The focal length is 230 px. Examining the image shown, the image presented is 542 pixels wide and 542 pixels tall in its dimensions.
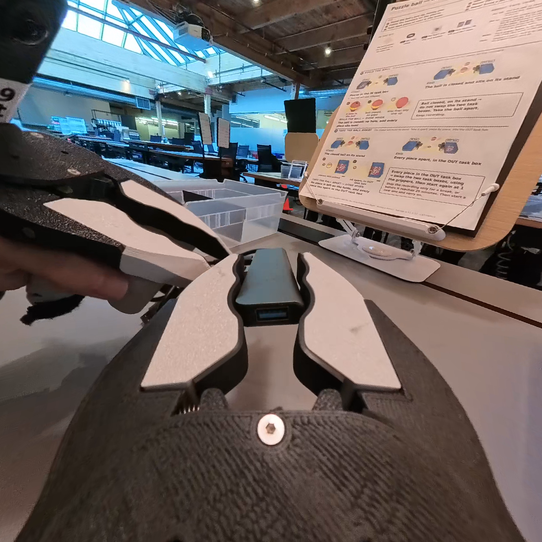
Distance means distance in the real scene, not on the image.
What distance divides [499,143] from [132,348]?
47.5 centimetres

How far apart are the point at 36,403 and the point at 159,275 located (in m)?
0.145

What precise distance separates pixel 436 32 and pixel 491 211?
1.142ft

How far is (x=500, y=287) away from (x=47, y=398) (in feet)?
2.119

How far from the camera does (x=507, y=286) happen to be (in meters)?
0.424

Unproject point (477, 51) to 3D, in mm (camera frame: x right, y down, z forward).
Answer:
(319, -340, 352)

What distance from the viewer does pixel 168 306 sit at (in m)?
0.089

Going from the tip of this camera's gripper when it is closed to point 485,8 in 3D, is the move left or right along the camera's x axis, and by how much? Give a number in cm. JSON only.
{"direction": "right", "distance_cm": 34.5}

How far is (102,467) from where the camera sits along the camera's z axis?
0.044 meters

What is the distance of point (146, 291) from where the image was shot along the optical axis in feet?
0.451

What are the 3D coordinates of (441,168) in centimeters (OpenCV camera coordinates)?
(25.8, -15.5, 34.5)

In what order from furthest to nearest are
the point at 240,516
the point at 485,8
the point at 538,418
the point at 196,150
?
the point at 196,150 → the point at 485,8 → the point at 538,418 → the point at 240,516

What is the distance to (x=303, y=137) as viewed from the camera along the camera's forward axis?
6.205 ft

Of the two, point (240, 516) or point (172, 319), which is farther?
point (172, 319)

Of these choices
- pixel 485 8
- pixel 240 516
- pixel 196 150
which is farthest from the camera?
pixel 196 150

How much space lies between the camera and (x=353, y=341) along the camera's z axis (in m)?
0.075

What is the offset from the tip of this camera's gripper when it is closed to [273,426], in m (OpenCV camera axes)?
(0.000, 0.044, -0.092)

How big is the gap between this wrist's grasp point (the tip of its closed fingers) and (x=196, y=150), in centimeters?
568.3

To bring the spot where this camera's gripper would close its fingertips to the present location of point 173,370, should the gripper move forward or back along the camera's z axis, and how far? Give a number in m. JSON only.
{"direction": "back", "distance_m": 0.079}

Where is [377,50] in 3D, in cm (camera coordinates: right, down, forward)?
(21.1, -43.6, 45.0)

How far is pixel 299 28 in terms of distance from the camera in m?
4.913

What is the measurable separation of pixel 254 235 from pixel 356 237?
253 mm

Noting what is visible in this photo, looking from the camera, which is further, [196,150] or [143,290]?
[196,150]

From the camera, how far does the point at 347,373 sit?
65 mm

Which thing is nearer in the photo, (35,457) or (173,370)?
(173,370)

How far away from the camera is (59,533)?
3.8 centimetres

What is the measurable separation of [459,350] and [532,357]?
84 mm
